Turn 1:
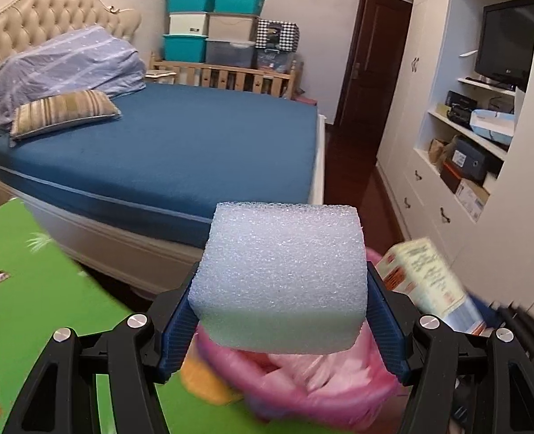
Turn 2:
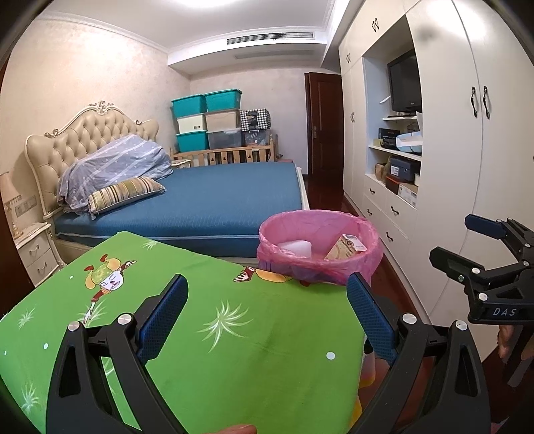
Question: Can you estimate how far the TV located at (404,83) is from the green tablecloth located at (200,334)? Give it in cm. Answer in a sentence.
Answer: The green tablecloth located at (200,334) and the TV located at (404,83) are 201.2 cm apart.

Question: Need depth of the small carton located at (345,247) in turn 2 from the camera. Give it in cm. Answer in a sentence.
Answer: The distance from the camera to the small carton located at (345,247) in turn 2 is 38.0 cm.

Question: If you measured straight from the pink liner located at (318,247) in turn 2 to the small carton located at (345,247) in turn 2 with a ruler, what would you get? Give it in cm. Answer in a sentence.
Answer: The straight-line distance between the pink liner located at (318,247) in turn 2 and the small carton located at (345,247) in turn 2 is 13.5 cm.

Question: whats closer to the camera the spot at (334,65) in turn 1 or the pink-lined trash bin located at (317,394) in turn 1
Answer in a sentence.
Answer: Between the spot at (334,65) in turn 1 and the pink-lined trash bin located at (317,394) in turn 1, the one that comes first in depth is the pink-lined trash bin located at (317,394) in turn 1.

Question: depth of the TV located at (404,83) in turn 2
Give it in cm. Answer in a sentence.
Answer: The photo places the TV located at (404,83) in turn 2 at a depth of 115.7 cm.

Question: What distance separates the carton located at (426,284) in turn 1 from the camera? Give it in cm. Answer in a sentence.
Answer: The distance between the camera and the carton located at (426,284) in turn 1 comes out to 16.7 cm.

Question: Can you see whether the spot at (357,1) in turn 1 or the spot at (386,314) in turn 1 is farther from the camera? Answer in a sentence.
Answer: Of the spot at (357,1) in turn 1 and the spot at (386,314) in turn 1, the camera is farther from the spot at (357,1) in turn 1.

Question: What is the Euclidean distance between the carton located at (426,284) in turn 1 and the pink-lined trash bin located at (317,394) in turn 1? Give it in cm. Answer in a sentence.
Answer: The distance of the carton located at (426,284) in turn 1 from the pink-lined trash bin located at (317,394) in turn 1 is about 11.2 cm.

